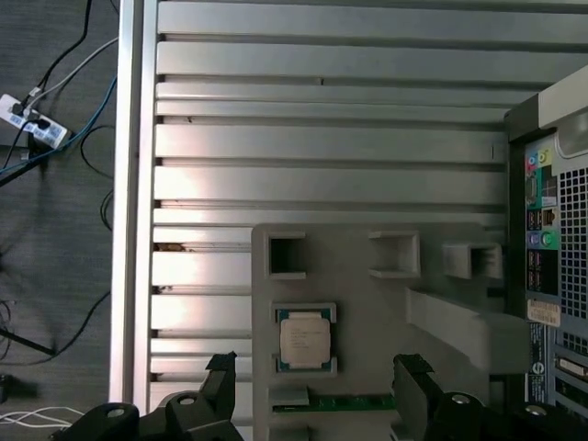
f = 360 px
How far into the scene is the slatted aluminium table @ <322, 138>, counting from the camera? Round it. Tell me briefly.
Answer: The slatted aluminium table @ <322, 138> lies at roughly 0.34 m from the camera.
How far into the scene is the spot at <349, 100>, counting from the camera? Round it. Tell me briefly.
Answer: The spot at <349, 100> lies at roughly 0.35 m from the camera.
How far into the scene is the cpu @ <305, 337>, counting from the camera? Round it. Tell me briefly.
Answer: The cpu @ <305, 337> lies at roughly 0.31 m from the camera.
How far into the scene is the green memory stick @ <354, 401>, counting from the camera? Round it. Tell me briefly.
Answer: The green memory stick @ <354, 401> lies at roughly 0.32 m from the camera.
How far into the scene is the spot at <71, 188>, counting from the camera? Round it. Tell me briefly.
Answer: The spot at <71, 188> lies at roughly 1.15 m from the camera.
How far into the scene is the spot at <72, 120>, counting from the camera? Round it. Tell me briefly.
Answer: The spot at <72, 120> lies at roughly 1.16 m from the camera.
